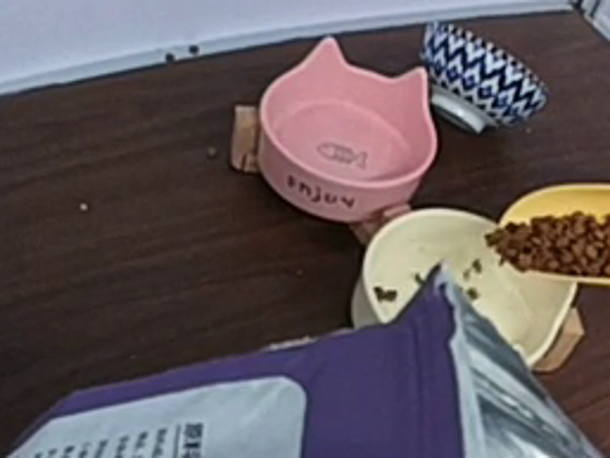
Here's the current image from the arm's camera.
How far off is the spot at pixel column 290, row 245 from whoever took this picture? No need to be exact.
About 54 centimeters
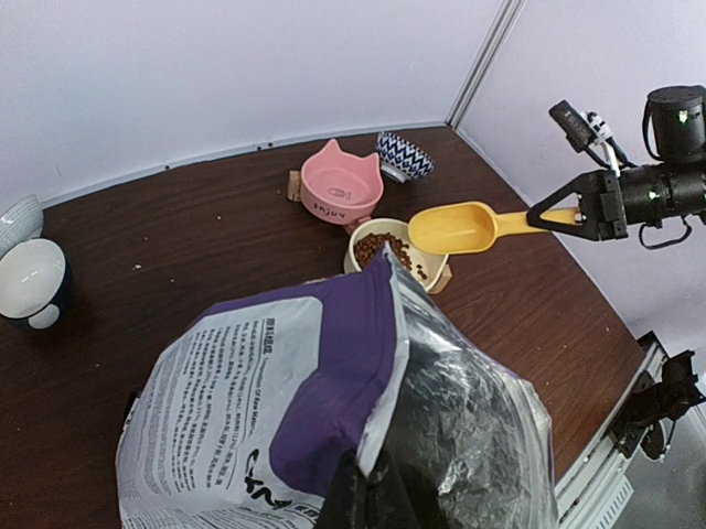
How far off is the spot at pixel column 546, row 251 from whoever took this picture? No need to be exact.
About 67 centimeters
